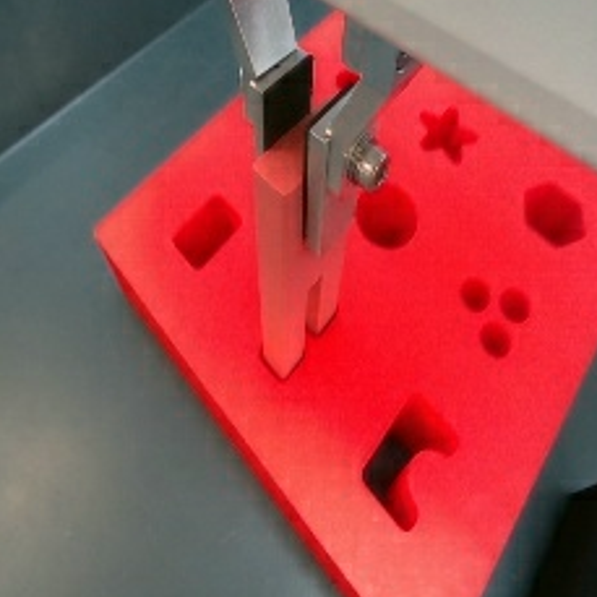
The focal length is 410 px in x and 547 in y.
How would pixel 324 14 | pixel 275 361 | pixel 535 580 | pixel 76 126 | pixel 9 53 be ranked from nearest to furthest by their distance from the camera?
pixel 275 361
pixel 535 580
pixel 9 53
pixel 76 126
pixel 324 14

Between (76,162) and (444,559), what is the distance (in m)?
0.31

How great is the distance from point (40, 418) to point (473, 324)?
243 mm

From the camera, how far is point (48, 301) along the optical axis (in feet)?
0.86

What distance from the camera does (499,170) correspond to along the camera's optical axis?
24.5 cm

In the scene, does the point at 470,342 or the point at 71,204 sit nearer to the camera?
the point at 470,342

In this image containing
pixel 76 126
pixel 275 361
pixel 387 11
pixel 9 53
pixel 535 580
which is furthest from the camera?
pixel 76 126

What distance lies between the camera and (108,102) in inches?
13.12

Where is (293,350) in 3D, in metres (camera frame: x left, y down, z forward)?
(0.002, 0.018, 0.184)

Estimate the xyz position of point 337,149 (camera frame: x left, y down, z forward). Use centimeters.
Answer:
(-1.1, -3.1, 11.3)

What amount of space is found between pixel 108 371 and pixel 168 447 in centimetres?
5.4

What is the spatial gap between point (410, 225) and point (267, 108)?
0.14 meters

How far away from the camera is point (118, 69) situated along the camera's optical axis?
0.35 metres

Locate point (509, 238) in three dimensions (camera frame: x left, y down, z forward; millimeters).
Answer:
(-116, -25, 226)

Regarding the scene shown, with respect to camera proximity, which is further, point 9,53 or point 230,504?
point 9,53

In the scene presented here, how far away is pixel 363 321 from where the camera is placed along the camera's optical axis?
0.20 metres

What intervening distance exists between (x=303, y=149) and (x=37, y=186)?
26.1 cm

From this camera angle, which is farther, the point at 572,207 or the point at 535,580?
the point at 572,207

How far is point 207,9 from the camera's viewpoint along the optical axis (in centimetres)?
38.2

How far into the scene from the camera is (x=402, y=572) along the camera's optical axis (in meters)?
0.16

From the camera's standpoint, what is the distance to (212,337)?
199 mm

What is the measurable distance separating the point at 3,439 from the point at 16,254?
3.99 inches

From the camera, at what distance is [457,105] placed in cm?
26.6
